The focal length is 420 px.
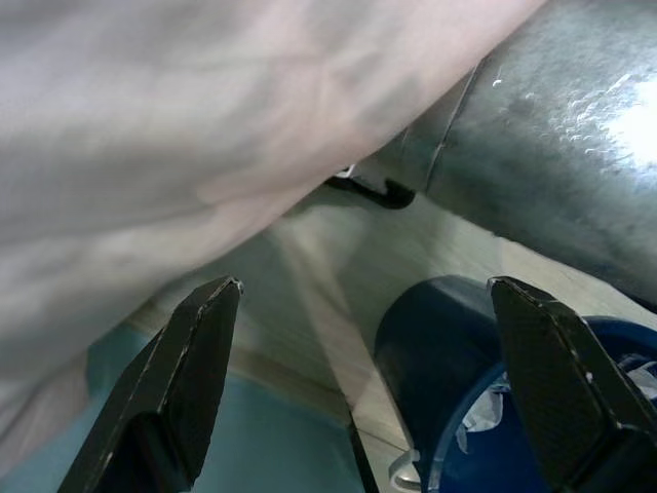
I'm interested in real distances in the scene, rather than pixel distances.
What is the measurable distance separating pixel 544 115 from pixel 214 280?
0.11 m

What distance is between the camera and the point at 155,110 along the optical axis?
0.318ft

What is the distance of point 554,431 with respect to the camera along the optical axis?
8.0 centimetres

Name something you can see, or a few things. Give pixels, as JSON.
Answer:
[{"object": "blue bin", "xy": [482, 381]}]

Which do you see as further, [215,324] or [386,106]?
[386,106]

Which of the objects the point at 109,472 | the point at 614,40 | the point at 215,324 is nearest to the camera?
the point at 109,472

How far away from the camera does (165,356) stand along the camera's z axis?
7.5cm

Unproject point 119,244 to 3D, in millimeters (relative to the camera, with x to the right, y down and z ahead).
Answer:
(-68, 0, 133)

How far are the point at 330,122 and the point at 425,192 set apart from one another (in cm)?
6.0

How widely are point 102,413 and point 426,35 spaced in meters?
0.12

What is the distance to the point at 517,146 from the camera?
13.1 cm

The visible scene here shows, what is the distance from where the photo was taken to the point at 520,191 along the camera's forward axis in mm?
137

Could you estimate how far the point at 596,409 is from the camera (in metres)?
0.07

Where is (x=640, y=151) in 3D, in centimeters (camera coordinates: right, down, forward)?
(8.7, -2.6, 12.0)

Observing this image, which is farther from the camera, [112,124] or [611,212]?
[611,212]

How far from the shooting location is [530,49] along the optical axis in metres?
0.13

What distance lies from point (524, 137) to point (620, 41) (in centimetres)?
3.5

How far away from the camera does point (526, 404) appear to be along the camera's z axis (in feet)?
0.30
